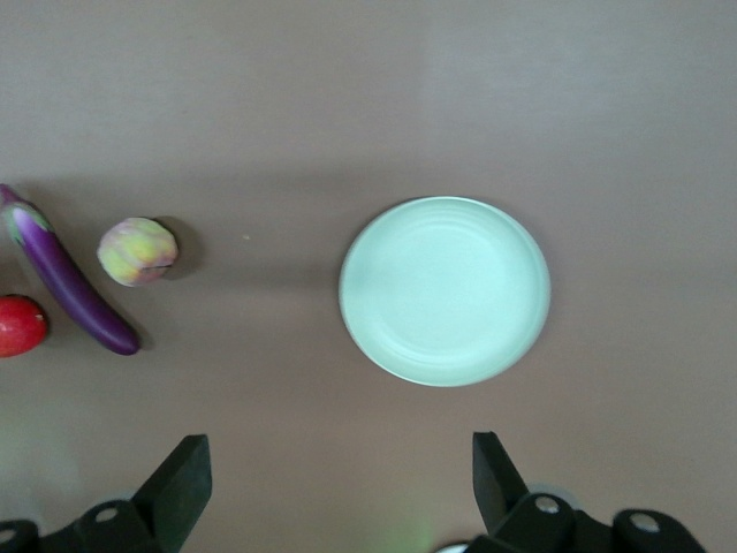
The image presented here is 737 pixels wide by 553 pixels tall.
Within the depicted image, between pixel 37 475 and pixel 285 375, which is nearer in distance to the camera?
pixel 285 375

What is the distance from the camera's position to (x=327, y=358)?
1.855 ft

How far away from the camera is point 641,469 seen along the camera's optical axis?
0.562 metres

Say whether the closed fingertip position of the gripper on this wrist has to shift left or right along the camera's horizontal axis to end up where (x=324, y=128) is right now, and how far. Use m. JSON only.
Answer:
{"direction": "left", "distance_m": 0.039}

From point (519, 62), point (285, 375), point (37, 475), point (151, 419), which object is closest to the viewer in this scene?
point (519, 62)

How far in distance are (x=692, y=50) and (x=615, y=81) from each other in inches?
2.66

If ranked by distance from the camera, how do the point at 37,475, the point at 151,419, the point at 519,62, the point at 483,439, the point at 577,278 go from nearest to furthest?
the point at 483,439 → the point at 519,62 → the point at 577,278 → the point at 151,419 → the point at 37,475

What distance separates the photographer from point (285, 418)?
604mm

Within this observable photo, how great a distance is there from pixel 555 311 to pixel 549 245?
0.258ft

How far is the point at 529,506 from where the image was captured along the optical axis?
104 millimetres

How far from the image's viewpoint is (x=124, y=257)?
0.473 m

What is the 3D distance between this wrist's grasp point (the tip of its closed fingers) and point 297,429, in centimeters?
47.5

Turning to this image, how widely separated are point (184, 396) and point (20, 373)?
0.822 ft

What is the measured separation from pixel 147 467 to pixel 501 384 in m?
0.533

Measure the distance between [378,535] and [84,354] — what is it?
492 mm

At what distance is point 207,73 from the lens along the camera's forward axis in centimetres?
46.9

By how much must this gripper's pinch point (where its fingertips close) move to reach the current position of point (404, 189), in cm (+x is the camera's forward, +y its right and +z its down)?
(32.0, 4.7, -15.6)

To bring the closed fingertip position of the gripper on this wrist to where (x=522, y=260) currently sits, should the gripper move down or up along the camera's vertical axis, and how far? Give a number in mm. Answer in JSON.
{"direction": "up", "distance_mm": 79}

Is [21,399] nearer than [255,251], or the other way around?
[255,251]

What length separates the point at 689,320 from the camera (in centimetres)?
49.2

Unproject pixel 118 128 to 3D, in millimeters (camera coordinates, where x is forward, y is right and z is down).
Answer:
(500, -287, -170)

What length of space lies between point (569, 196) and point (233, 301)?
407 millimetres

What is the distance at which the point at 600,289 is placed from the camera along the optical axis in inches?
19.41

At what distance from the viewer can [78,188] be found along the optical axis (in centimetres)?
53.1

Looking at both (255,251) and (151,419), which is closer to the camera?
(255,251)

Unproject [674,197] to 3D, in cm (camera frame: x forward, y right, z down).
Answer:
(45.2, 31.0, -8.3)

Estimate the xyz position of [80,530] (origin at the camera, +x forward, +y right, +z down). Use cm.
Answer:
(9.8, -6.5, 5.6)
